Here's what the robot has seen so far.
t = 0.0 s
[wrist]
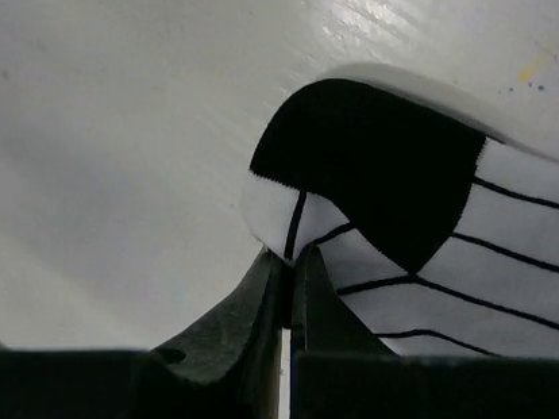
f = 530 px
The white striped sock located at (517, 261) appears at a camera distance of 12.7 centimeters.
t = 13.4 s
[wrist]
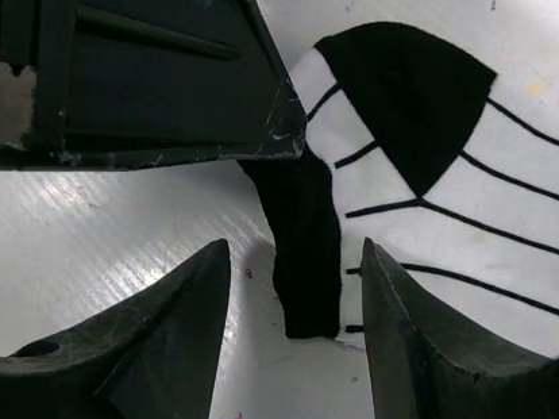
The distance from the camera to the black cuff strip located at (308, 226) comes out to 16.2 centimeters.
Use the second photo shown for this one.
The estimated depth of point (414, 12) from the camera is 16.9 centimeters.
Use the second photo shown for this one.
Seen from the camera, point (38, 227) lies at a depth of 17.8 centimeters.
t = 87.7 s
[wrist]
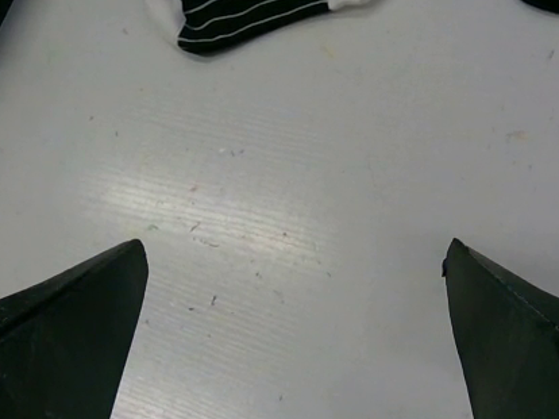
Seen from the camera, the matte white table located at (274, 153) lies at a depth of 36.8 centimeters.
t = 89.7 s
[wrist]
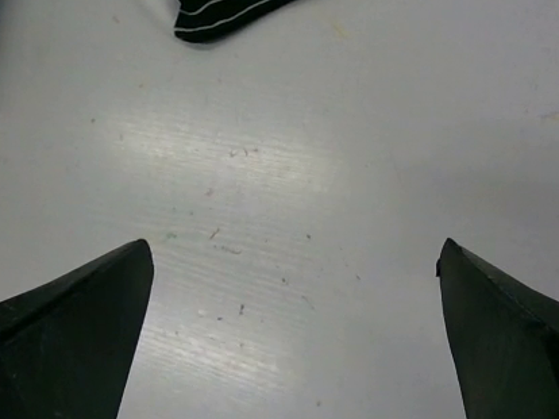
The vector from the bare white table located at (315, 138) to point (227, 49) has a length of 8.9 centimeters.
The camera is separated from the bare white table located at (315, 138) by 34.1 centimeters.
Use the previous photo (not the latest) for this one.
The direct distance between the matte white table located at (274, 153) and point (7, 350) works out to 29.1 centimeters.
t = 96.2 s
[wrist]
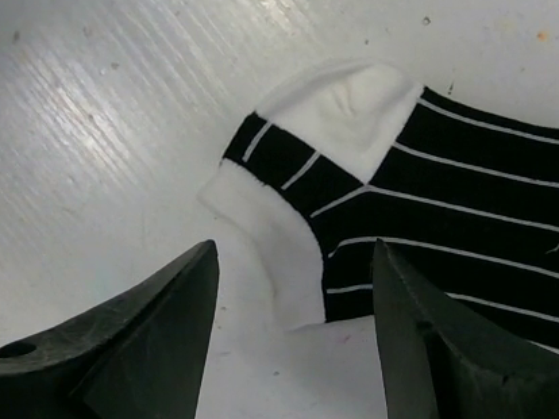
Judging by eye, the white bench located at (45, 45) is 18.4 centimeters from the camera.
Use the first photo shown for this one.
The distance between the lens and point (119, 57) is 15.6 centimeters.
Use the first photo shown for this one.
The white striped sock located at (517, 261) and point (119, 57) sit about 12.3 centimeters from each other.
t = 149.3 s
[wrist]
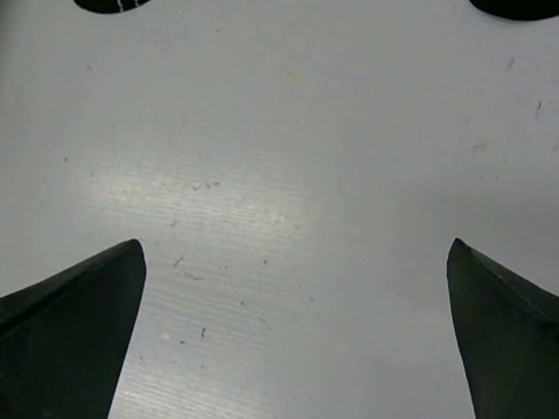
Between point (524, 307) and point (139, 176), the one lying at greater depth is point (139, 176).
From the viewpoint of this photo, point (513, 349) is 9.8 centimeters away.
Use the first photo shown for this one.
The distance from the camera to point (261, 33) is 13.2 centimeters.
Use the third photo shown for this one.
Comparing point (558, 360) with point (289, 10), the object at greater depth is point (289, 10).
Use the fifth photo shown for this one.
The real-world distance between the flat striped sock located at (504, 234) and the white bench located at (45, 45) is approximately 17.6 centimeters.
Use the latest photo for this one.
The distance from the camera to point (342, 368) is 34.2 centimeters.
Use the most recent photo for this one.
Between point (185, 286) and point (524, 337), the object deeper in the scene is point (185, 286).
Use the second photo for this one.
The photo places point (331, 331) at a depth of 15.9 centimeters.
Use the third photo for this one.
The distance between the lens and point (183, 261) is 36.3 centimeters.
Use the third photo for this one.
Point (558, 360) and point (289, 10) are 35.2 centimeters apart.
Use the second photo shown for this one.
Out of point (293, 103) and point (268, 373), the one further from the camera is point (268, 373).
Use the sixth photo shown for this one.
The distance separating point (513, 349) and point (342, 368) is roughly 25.5 centimeters.
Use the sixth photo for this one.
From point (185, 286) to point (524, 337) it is 30.3 centimeters.
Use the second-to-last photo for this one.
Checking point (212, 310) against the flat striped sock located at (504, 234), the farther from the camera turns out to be the flat striped sock located at (504, 234).
